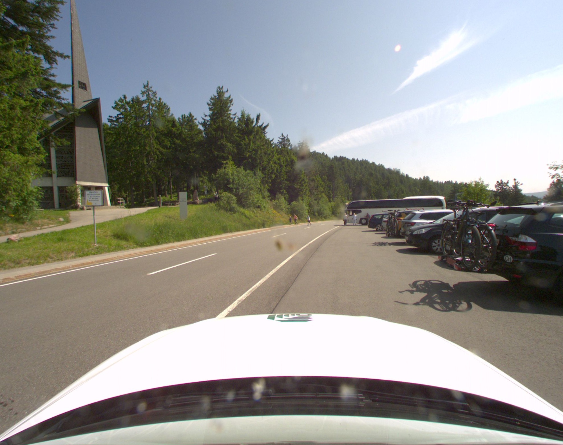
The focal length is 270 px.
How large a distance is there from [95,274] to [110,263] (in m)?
2.38

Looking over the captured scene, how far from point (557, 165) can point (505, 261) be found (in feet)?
30.8

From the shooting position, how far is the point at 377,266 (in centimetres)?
746

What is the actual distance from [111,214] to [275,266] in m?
24.4

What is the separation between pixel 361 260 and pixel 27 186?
1970 centimetres

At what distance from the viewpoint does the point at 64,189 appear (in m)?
29.5

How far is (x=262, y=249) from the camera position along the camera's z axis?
40.7 ft

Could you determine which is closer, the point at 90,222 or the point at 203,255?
the point at 203,255

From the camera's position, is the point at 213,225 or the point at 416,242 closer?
the point at 416,242

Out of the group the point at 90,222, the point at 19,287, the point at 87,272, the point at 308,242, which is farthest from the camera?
the point at 90,222

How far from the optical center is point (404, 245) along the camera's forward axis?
11.9 m

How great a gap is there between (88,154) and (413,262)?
37690 millimetres

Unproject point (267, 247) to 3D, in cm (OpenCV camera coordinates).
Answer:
(-68, 115, 1306)

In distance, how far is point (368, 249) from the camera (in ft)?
35.7

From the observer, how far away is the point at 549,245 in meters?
4.21

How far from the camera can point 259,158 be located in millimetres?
47245

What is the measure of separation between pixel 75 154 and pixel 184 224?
1992 cm

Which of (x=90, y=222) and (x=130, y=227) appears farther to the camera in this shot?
(x=90, y=222)

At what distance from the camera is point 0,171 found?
15841 millimetres

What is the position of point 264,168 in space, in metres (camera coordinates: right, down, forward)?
(-3.55, -11.40, 57.66)

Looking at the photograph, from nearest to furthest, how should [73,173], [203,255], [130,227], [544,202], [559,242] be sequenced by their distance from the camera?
1. [559,242]
2. [544,202]
3. [203,255]
4. [130,227]
5. [73,173]

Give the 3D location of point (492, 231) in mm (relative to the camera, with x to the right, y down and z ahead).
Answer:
(3408, 138, 4360)

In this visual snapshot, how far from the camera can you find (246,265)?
27.8ft
